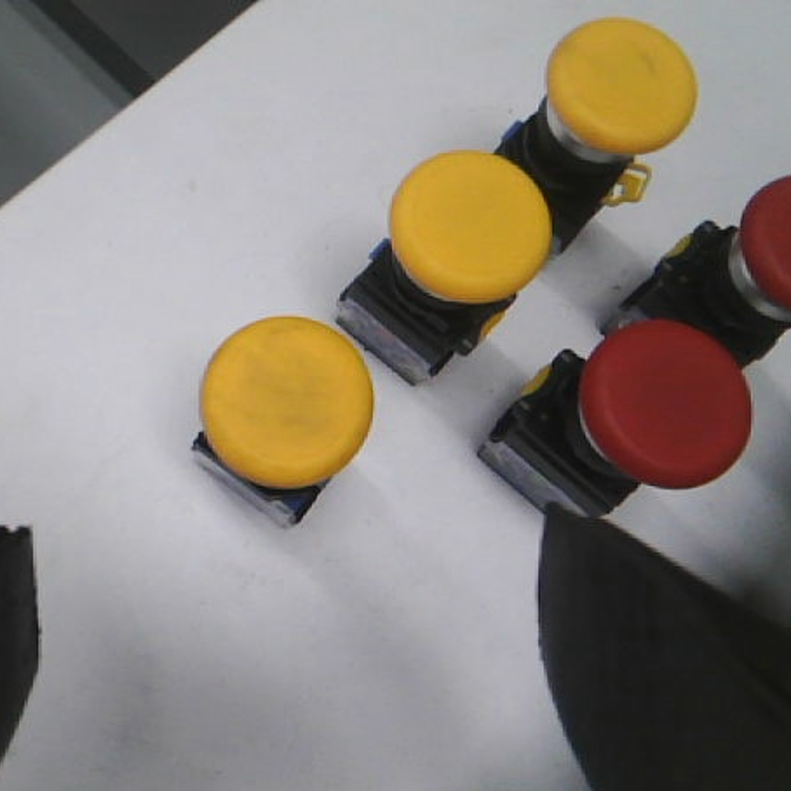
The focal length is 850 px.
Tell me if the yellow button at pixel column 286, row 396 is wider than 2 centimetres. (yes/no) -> yes
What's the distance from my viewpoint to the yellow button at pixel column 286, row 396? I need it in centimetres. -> 18.4 centimetres
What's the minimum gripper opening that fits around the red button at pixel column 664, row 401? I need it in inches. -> 1.5 inches
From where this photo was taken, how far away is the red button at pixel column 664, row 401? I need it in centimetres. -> 18.9 centimetres
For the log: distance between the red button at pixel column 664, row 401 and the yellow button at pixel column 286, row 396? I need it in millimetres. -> 83 millimetres
